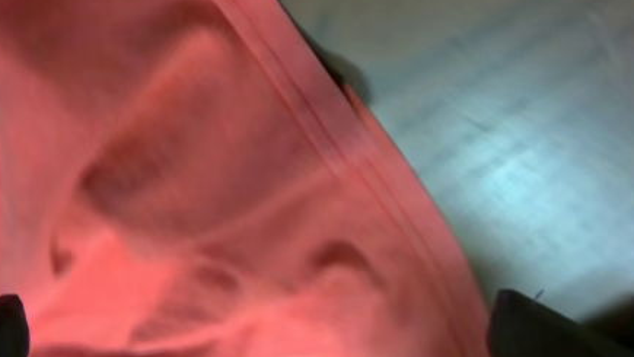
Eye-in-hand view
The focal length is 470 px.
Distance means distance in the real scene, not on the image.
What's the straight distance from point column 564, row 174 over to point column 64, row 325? The straight-line distance between point column 564, row 174 and point column 64, row 325 is 259 mm.
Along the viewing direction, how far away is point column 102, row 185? By my estimate, point column 102, row 185 is 204 mm from the camera.
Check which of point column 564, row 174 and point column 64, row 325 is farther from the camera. When point column 564, row 174 and point column 64, row 325 are compared by camera distance, the farther is point column 64, row 325.
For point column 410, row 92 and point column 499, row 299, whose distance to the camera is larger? Of point column 410, row 92 and point column 499, row 299, the more remote from the camera is point column 410, row 92.
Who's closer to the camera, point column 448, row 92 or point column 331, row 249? Depth-wise, of point column 448, row 92 and point column 331, row 249, the nearer is point column 448, row 92.
